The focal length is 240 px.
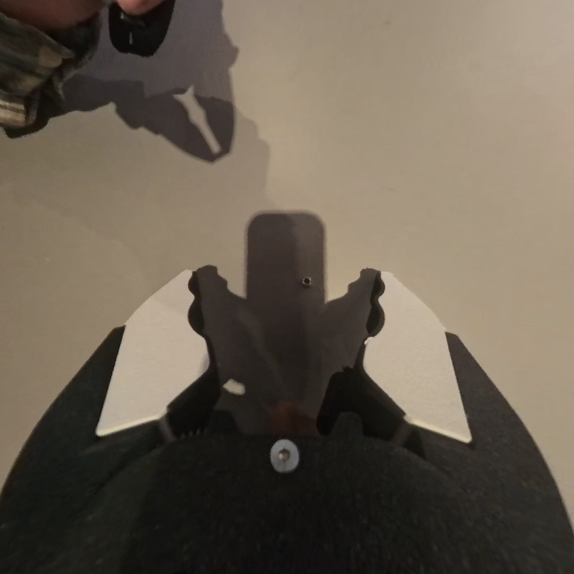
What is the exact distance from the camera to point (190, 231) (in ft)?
0.53

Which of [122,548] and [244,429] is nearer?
[122,548]

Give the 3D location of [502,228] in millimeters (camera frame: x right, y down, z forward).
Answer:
(119, -32, 135)

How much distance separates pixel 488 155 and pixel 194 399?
0.19 meters

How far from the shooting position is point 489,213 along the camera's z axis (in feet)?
0.45

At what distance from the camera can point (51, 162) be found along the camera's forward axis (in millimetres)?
180

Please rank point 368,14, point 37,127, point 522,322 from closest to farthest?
point 522,322, point 368,14, point 37,127

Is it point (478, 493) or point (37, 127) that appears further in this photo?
point (37, 127)

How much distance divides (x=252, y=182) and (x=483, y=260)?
0.14m

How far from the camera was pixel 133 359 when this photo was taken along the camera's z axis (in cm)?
7.3

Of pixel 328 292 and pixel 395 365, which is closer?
pixel 395 365

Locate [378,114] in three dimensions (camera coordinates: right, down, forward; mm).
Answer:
(56, -106, 150)

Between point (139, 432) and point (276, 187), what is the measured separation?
141 millimetres

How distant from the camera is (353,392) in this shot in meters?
0.14

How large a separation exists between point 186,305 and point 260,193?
0.305ft

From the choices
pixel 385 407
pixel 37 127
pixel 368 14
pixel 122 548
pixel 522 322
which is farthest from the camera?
pixel 37 127

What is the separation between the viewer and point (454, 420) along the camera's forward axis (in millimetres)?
60

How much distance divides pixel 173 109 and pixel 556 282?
0.26m

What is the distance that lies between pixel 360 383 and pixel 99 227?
0.638 ft

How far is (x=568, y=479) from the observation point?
0.12 meters

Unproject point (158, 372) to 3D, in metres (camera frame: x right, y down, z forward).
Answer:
(-0.037, 0.025, 0.070)

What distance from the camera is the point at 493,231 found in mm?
136

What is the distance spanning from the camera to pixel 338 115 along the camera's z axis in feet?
0.51
